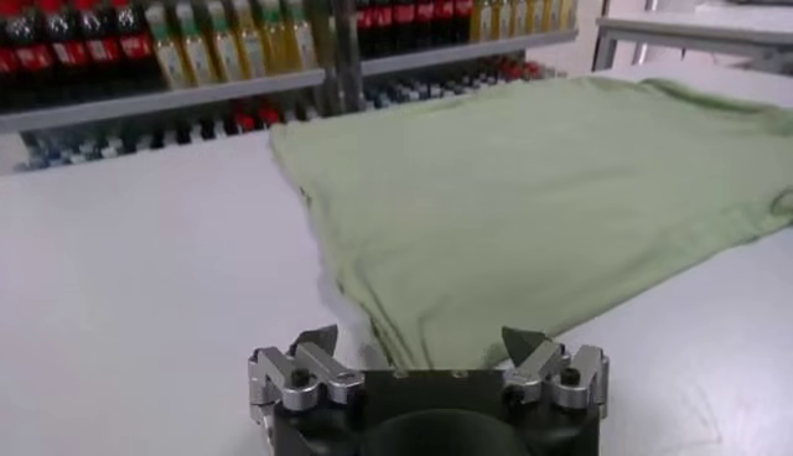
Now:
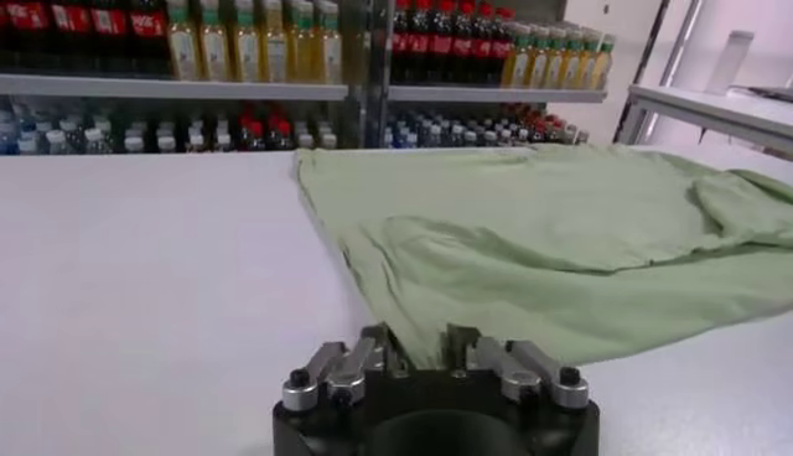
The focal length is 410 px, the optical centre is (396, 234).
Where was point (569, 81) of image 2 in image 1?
[537, 25]
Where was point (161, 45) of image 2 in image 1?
[151, 62]
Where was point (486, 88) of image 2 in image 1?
[456, 47]
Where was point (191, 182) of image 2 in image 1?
[186, 166]
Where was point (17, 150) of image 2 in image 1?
hidden
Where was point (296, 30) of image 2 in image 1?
[268, 25]
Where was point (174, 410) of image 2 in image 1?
[185, 293]
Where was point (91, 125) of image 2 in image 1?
[105, 145]
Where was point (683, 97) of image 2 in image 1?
[647, 20]
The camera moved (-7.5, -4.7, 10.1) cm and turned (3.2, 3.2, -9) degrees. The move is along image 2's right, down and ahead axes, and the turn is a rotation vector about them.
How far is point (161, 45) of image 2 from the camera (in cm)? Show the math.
Same point in image 1: (151, 62)
Lens distortion: small
Without the rotation = (151, 62) rotated by (-3.2, -3.2, 9) degrees = (154, 45)
Shift in x = 154 - 161 = -7 px, too small to triangulate
Depth by eye ~ 95.0 cm
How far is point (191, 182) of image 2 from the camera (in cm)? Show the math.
Same point in image 1: (186, 166)
Lens distortion: small
Without the rotation = (186, 166) rotated by (-3.2, -3.2, 9) degrees = (170, 153)
Shift in y = 153 - 182 = -29 px
Pixels from centre = 153 - 234 = -81 px
Depth = (focal length * move down - pixels from centre * move ahead) / shift = (410 * (-4.7) - (-81) * 10.1) / (-29) = (-1927 - (-818.1)) / (-29) = -1108.9 / (-29) = 38.2 cm
